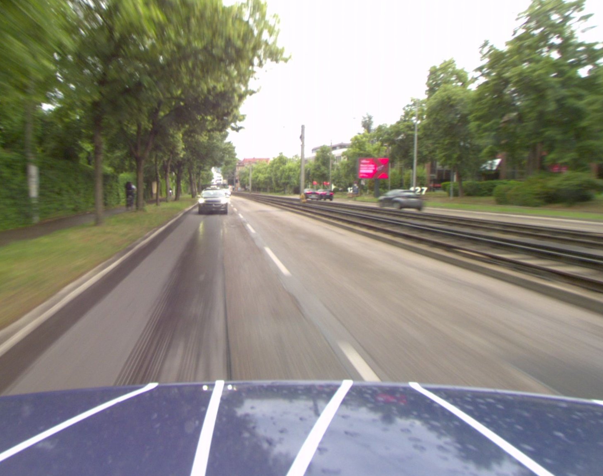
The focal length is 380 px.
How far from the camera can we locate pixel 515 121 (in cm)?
3493

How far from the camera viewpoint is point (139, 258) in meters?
8.60

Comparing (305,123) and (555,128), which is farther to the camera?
(305,123)

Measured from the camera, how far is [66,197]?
1522 centimetres

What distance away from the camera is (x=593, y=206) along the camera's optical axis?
28561 millimetres

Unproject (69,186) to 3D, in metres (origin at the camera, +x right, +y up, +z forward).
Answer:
(-10.77, 2.27, 15.52)

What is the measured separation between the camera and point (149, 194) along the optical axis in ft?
125

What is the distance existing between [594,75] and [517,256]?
28.4 meters

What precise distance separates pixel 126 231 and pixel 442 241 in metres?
9.50

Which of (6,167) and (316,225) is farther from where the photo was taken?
(316,225)

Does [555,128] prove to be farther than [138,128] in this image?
Yes

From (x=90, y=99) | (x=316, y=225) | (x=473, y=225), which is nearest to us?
(x=90, y=99)

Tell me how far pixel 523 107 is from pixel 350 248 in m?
28.9

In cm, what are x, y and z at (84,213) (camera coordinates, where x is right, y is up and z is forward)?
(-1095, 111, 1719)

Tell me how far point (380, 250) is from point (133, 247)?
627cm

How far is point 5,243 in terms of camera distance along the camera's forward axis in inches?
338

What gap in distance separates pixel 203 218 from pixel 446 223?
10.7m

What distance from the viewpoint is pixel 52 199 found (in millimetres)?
13806

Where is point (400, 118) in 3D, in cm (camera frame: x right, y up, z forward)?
(1189, 1528, 5038)

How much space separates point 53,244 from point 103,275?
3165 millimetres

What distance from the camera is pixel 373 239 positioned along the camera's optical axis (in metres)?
11.3

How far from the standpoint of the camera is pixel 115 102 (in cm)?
1013

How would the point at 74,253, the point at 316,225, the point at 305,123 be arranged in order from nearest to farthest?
1. the point at 74,253
2. the point at 316,225
3. the point at 305,123
